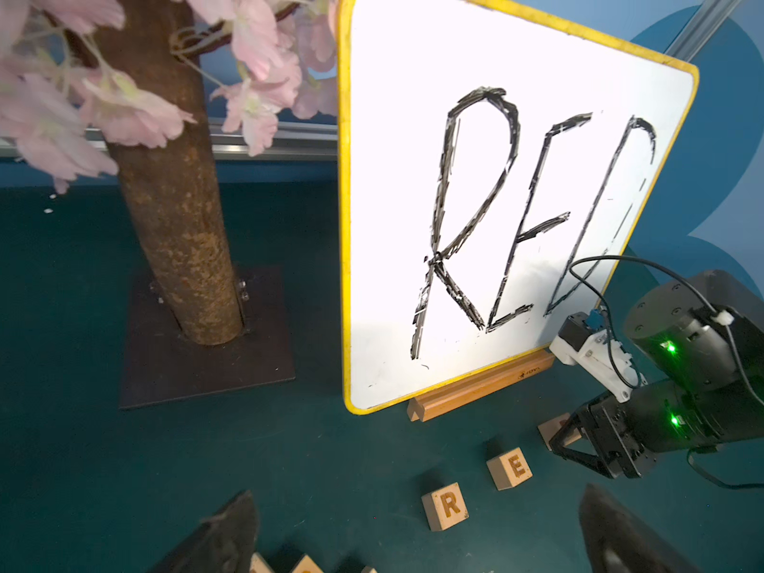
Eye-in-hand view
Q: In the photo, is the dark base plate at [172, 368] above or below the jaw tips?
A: In the photo, the dark base plate at [172, 368] is above the jaw tips.
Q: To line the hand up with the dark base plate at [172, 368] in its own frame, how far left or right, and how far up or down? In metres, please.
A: Move 0.225 metres to the left and 0.090 metres down.
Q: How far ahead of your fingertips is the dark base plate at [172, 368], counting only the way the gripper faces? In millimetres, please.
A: 180 millimetres more.
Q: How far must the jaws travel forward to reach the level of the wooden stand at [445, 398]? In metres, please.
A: 0.180 metres in the pointing direction.
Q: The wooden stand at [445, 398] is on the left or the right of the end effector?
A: Easy: right.
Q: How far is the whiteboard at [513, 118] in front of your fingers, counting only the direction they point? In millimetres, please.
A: It's 182 millimetres.
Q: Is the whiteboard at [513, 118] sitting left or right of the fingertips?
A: The whiteboard at [513, 118]? right.
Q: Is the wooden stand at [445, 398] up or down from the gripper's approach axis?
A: In the gripper's own frame, pointing straight at the wooden stand at [445, 398] requires the gripper to move down.
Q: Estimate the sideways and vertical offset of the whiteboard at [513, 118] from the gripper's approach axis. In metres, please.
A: The sideways and vertical offset from the gripper's axis to the whiteboard at [513, 118] is 0.065 metres to the right and 0.099 metres up.
